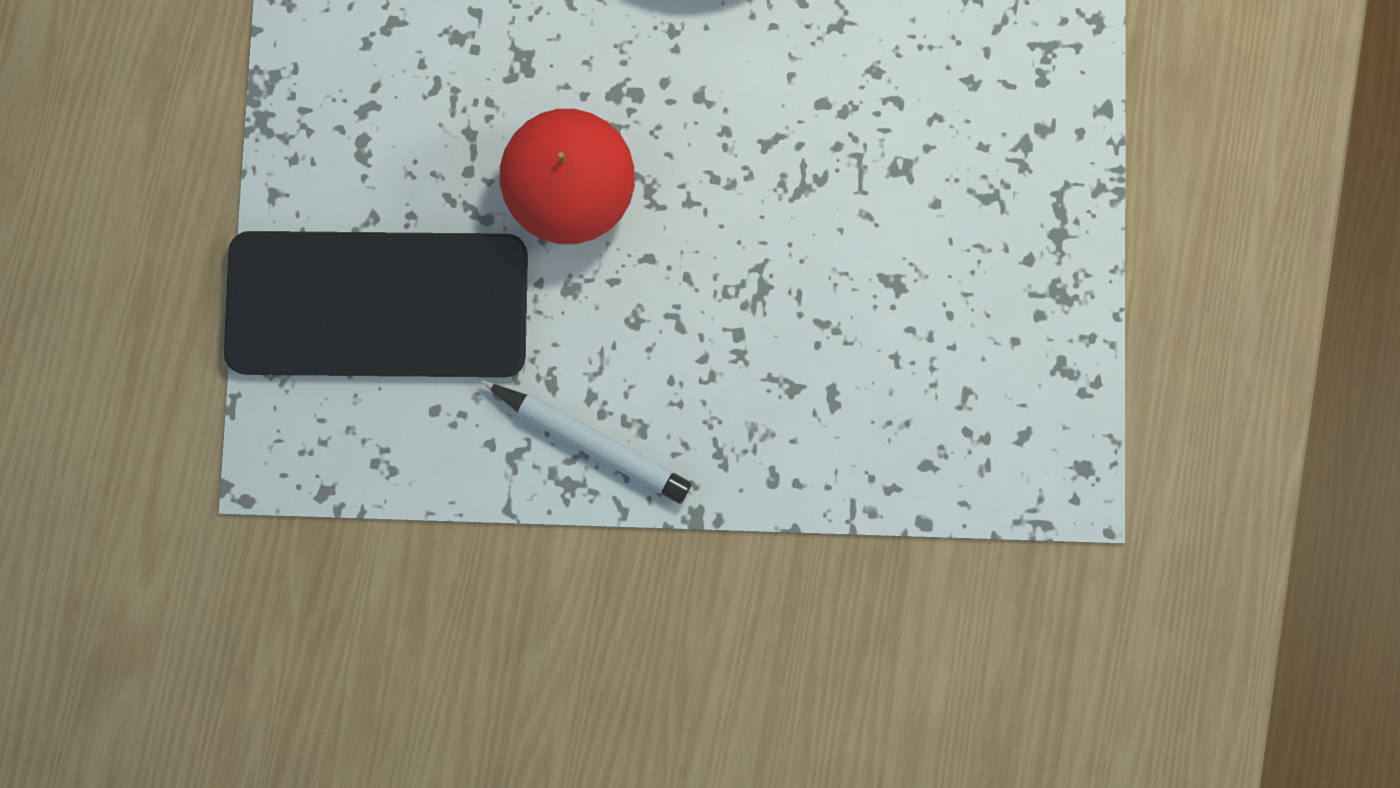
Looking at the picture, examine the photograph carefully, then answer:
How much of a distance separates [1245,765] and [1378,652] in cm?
93.2

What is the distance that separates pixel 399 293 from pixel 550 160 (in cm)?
10.7

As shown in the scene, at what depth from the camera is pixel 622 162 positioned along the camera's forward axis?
31.56 inches

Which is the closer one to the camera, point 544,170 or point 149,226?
point 544,170

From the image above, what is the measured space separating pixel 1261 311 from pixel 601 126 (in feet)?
1.113

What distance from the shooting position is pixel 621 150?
2.637 feet

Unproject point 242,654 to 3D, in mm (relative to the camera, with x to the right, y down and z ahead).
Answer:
(-221, 126, 821)

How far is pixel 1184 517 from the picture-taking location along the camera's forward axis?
832 mm

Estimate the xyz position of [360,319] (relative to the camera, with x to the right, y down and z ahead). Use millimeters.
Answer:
(-166, -36, 831)

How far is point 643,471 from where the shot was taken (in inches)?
32.24

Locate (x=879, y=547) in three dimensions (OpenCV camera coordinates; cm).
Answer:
(8.8, 7.5, 83.0)

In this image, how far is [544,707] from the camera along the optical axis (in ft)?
2.687

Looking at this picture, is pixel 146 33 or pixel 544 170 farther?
pixel 146 33

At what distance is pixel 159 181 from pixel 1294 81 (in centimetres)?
57.3

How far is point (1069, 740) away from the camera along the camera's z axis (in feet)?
2.686

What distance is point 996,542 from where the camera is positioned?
32.69 inches

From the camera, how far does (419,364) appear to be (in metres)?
0.829

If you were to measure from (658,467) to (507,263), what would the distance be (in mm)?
125

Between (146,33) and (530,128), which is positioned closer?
(530,128)

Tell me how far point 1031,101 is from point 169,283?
440mm

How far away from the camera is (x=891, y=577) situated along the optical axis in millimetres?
828
